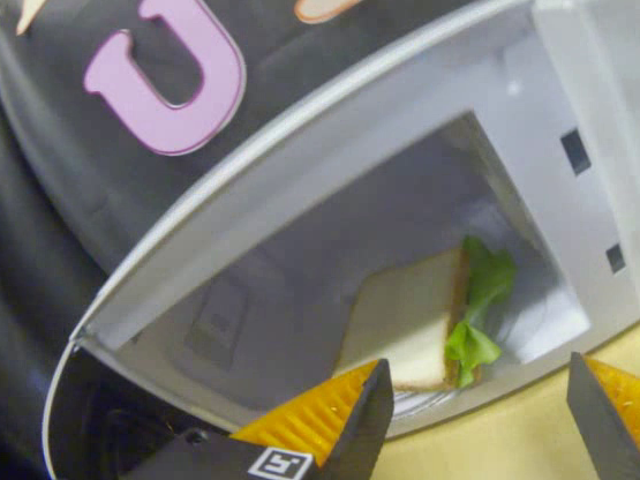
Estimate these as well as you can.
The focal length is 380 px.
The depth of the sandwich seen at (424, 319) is 23.8 cm.
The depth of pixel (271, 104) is 50.4 cm.
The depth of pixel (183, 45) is 46.3 cm.
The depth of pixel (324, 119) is 12.2 cm.
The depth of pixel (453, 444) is 23.9 cm.
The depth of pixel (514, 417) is 22.0 cm.
